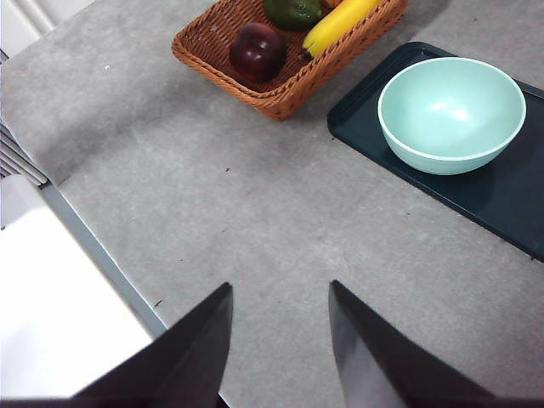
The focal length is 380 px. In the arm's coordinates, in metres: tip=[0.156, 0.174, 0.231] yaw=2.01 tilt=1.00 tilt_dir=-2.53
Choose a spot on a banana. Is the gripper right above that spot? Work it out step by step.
Banana: at (344, 20)
Spot straight below the gripper: (347, 394)
Error right in the image ≈ 0.039 m
Error up in the image ≈ 0.365 m
Image right, in the arm's axes = (cos(yaw), sin(yaw)) = (cos(2.01), sin(2.01)) = (-0.425, 0.905)
Image up, in the arm's axes = (-sin(yaw), cos(yaw)) = (-0.905, -0.425)
Move = error right * image right + error up * image up = 0.039 * (-0.425, 0.905) + 0.365 * (-0.905, -0.425) = (-0.347, -0.120) m
New position = tip + move = (0.156, 0.174) + (-0.347, -0.120) = (-0.191, 0.054) m
Length of the move = sqrt((-0.347)^2 + (-0.120)^2) = 0.367 m
Lined up (within 0.02 m)? 0.367 >= 0.02, so no
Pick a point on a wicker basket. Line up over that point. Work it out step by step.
Wicker basket: at (280, 89)
Spot straight below the gripper: (347, 394)
Error right in the image ≈ -0.032 m
Error up in the image ≈ 0.264 m
Image right, in the arm's axes = (cos(yaw), sin(yaw)) = (cos(2.01), sin(2.01)) = (-0.425, 0.905)
Image up, in the arm's axes = (-sin(yaw), cos(yaw)) = (-0.905, -0.425)
Move = error right * image right + error up * image up = -0.032 * (-0.425, 0.905) + 0.264 * (-0.905, -0.425) = (-0.225, -0.141) m
New position = tip + move = (0.156, 0.174) + (-0.225, -0.141) = (-0.069, 0.033) m
Length of the move = sqrt((-0.225)^2 + (-0.141)^2) = 0.266 m
Lined up already (within 0.02 m)? 0.266 >= 0.02, so no
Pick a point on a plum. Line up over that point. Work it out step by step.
Plum: at (257, 51)
Spot straight below the gripper: (347, 394)
Error right in the image ≈ -0.060 m
Error up in the image ≈ 0.340 m
Image right, in the arm's axes = (cos(yaw), sin(yaw)) = (cos(2.01), sin(2.01)) = (-0.425, 0.905)
Image up, in the arm's axes = (-sin(yaw), cos(yaw)) = (-0.905, -0.425)
Move = error right * image right + error up * image up = -0.060 * (-0.425, 0.905) + 0.340 * (-0.905, -0.425) = (-0.282, -0.199) m
New position = tip + move = (0.156, 0.174) + (-0.282, -0.199) = (-0.126, -0.025) m
Length of the move = sqrt((-0.282)^2 + (-0.199)^2) = 0.345 m
Lined up already (within 0.02 m)? 0.345 >= 0.02, so no
